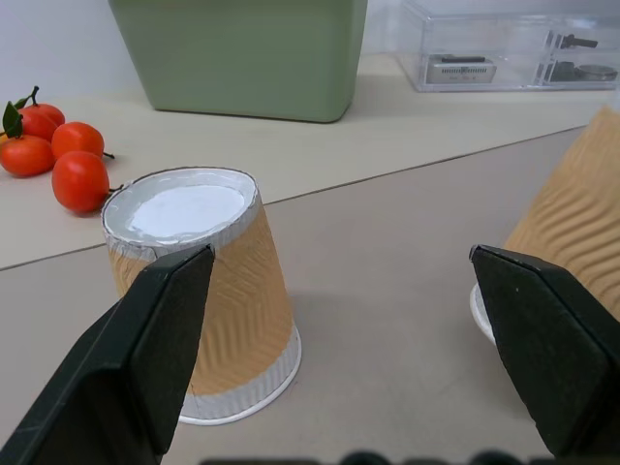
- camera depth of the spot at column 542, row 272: 76mm.
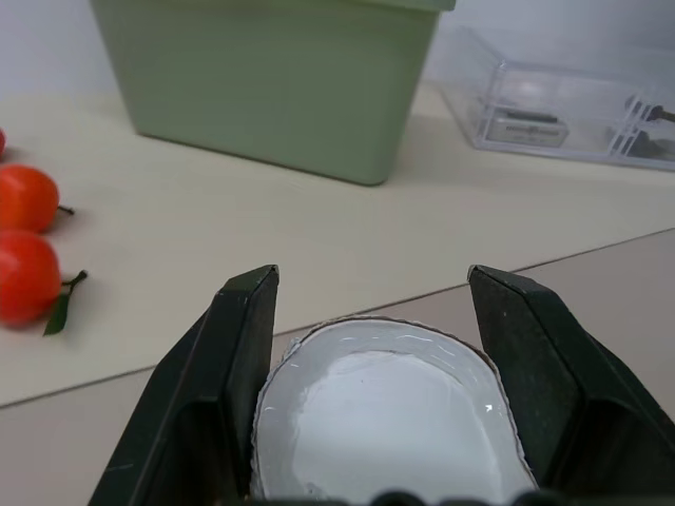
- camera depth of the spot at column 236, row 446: 62mm.
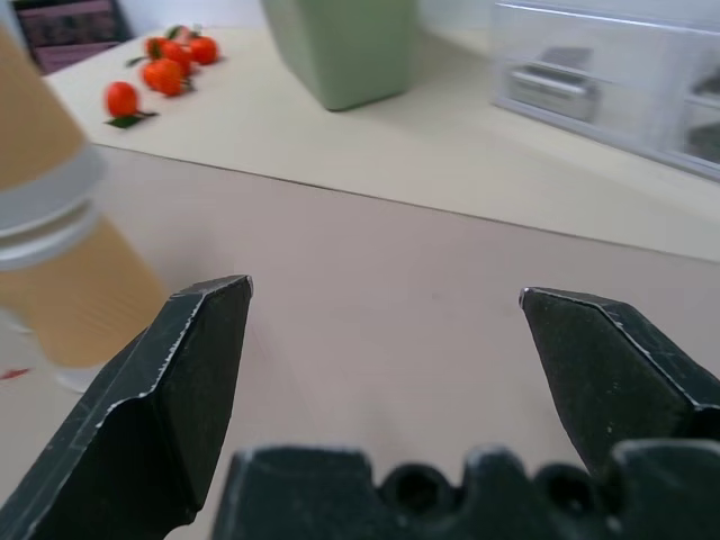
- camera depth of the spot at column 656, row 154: 322mm.
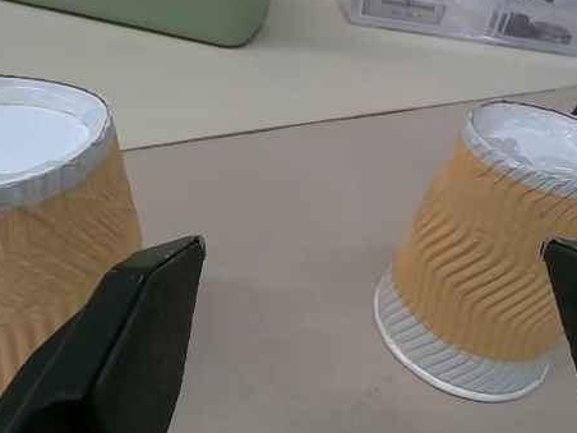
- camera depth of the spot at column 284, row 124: 321mm.
